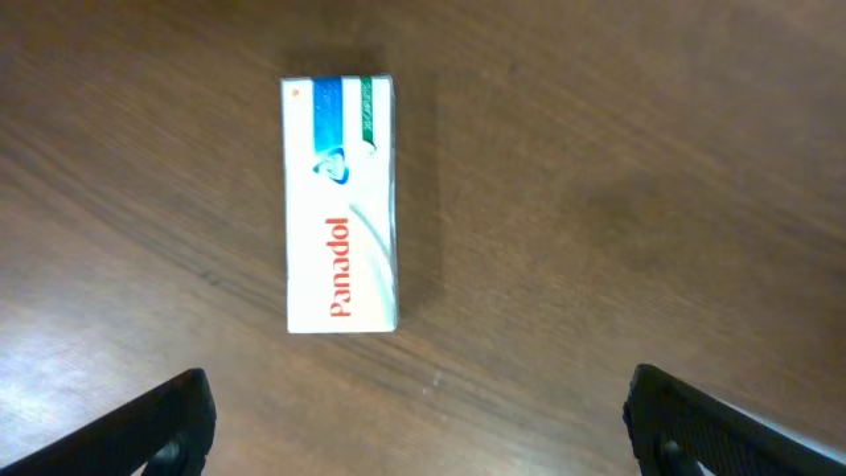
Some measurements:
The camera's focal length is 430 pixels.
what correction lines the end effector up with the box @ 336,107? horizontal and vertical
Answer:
I'd say 1.6 in left and 1.6 in up.
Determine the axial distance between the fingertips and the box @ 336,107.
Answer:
5.3 in along the approach axis.
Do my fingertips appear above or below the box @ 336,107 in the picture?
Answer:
In the picture, the fingertips are below the box @ 336,107.
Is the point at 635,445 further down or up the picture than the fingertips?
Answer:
The point at 635,445 is further down in the picture.
